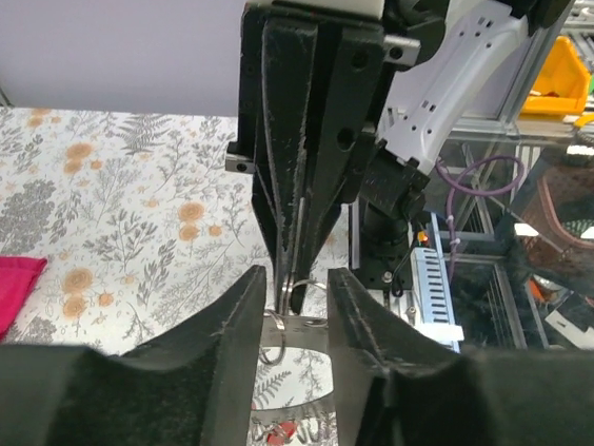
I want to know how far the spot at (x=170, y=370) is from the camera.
5.4 centimeters.

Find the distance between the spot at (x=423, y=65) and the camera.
74.2 centimeters.

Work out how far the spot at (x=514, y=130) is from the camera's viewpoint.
76.8 centimeters.

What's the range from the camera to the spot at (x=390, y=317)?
9.5 centimeters.

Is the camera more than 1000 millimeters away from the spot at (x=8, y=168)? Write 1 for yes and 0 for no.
0

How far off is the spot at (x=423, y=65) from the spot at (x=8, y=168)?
75.2 centimeters.

